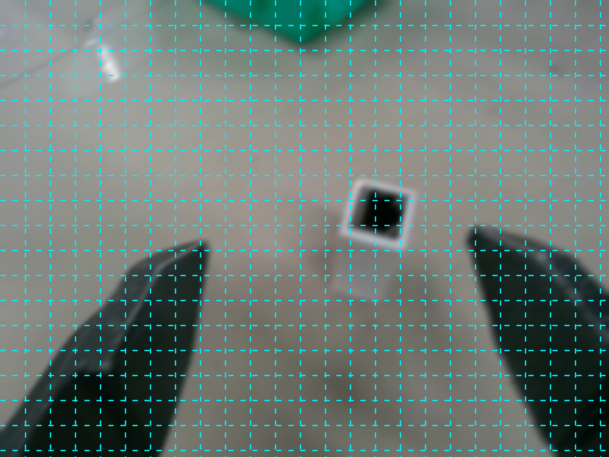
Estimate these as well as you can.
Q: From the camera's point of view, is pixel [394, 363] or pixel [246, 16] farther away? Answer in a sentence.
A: Out of pixel [246, 16] and pixel [394, 363], the one further from the camera is pixel [246, 16].
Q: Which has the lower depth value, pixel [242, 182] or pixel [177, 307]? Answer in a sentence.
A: Of pixel [242, 182] and pixel [177, 307], the camera is closer to pixel [177, 307].
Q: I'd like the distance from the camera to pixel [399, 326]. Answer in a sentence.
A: In camera coordinates, pixel [399, 326] has a depth of 0.114 m.
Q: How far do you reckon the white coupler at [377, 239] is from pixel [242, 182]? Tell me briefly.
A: Straight-line distance, the white coupler at [377, 239] to pixel [242, 182]: 0.072 m.
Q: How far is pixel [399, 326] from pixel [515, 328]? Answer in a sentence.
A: The estimated distance from pixel [515, 328] to pixel [399, 326] is 0.039 m.
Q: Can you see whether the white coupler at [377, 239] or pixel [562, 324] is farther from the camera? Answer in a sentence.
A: Of the white coupler at [377, 239] and pixel [562, 324], the one with the larger depth is the white coupler at [377, 239].
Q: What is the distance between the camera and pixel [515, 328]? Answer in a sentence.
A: In camera coordinates, pixel [515, 328] has a depth of 0.078 m.
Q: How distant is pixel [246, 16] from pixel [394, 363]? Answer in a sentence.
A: distance from pixel [394, 363] to pixel [246, 16] is roughly 0.202 m
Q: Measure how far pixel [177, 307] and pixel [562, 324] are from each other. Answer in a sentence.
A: Taking depth into account, pixel [177, 307] and pixel [562, 324] are 0.073 m apart.
